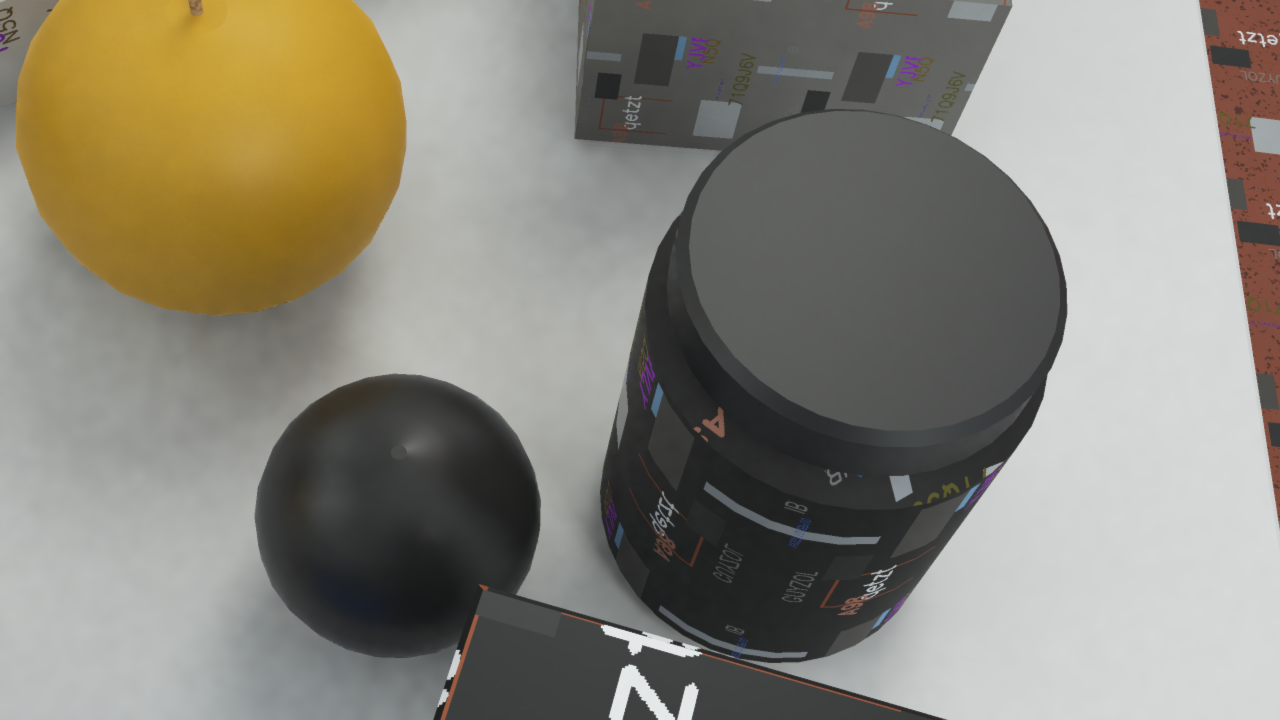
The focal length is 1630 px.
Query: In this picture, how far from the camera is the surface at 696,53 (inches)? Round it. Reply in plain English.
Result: The z-distance from the camera to the surface at 696,53 is 15 inches.
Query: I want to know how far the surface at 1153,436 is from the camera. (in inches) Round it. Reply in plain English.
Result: The camera sees the surface at 1153,436 at a depth of 15 inches.
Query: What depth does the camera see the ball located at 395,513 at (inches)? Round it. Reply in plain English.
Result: The distance from the camera to the ball located at 395,513 comes out to 12 inches.
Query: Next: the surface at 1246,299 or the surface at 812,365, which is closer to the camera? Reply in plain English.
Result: Looking at the surface at 1246,299 and the surface at 812,365, the camera sits closer to the surface at 812,365.
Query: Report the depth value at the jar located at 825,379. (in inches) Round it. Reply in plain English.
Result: In this image, the depth of the jar located at 825,379 is roughly 10 inches.
